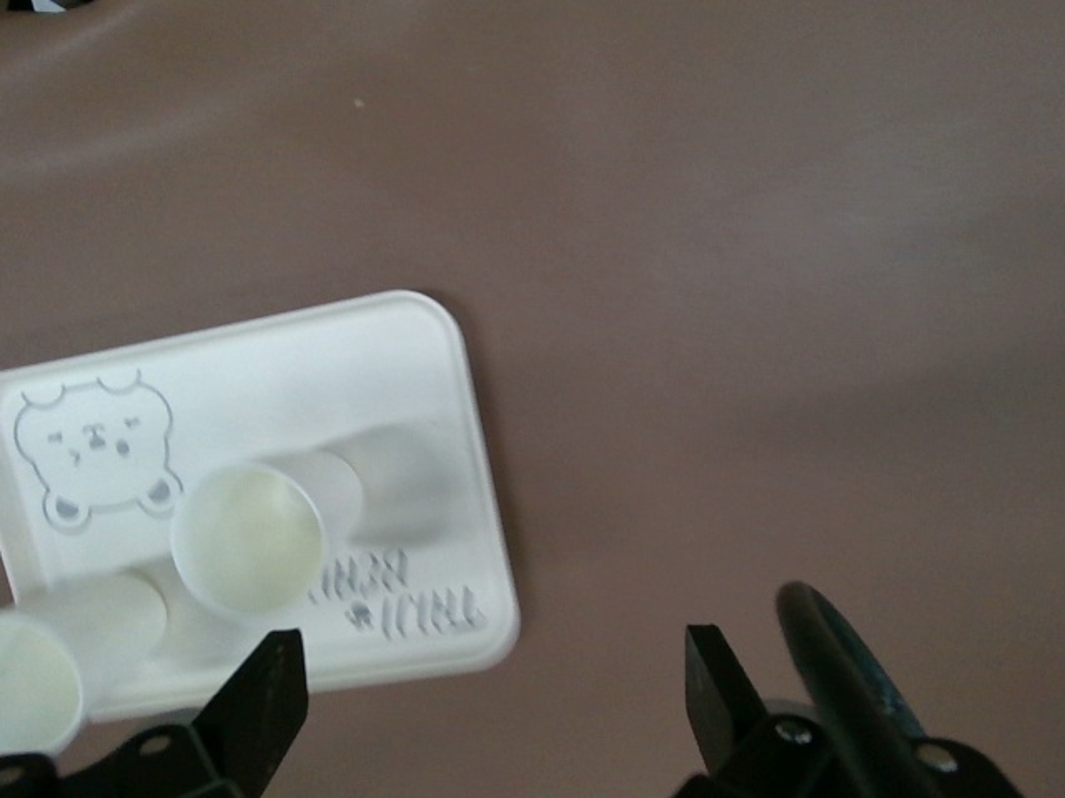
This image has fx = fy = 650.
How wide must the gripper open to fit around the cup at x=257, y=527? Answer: ~10.0 centimetres
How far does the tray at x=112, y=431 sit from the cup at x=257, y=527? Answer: ~13.9 centimetres
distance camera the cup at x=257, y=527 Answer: ~33.0 centimetres
